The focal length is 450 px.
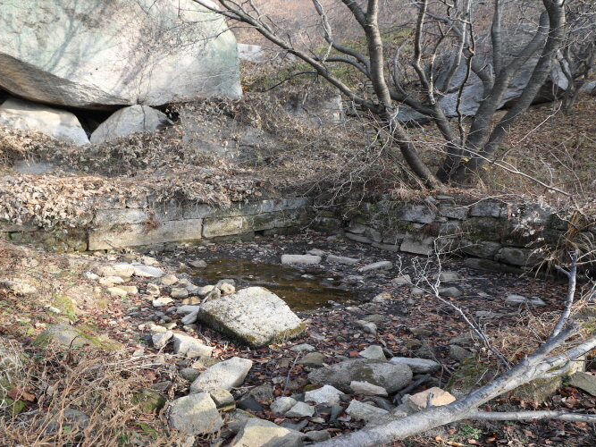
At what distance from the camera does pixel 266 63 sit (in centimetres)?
1113

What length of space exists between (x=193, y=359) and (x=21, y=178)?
4.40 m

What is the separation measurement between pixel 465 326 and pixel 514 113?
395 centimetres

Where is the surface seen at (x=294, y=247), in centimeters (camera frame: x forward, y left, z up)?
(663, 7, -35)

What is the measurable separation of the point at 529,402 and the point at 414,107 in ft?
17.0

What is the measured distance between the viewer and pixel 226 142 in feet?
28.2

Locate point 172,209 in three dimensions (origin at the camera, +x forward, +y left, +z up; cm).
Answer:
(612, 175, 19)

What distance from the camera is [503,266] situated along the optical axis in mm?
5429

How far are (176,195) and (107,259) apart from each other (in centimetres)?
134

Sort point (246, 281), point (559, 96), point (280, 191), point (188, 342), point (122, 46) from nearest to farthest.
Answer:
1. point (188, 342)
2. point (246, 281)
3. point (280, 191)
4. point (122, 46)
5. point (559, 96)

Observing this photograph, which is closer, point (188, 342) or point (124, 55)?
point (188, 342)

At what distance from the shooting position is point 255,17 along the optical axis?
6685 mm

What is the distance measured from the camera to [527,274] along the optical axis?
5.20 m

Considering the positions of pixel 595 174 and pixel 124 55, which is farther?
pixel 124 55

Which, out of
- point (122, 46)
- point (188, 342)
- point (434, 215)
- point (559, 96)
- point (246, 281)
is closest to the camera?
point (188, 342)

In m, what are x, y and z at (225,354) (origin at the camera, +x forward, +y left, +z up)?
(3.19, 0.53, -0.94)

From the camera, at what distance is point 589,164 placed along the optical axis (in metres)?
8.12

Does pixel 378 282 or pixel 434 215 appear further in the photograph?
pixel 434 215

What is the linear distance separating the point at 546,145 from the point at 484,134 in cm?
255

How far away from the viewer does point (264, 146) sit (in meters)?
8.87

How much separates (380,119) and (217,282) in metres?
3.60

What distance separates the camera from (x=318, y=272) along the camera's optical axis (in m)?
5.50

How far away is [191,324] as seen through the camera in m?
3.62
